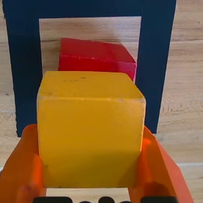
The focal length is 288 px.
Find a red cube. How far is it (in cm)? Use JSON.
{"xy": [96, 57], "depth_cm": 14.8}
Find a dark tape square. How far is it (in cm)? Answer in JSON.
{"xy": [23, 46], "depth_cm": 18.1}
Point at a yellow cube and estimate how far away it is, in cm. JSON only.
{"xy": [90, 127], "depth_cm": 11.5}
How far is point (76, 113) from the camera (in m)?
0.113
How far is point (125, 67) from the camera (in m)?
0.149
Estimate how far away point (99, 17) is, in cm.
17.4
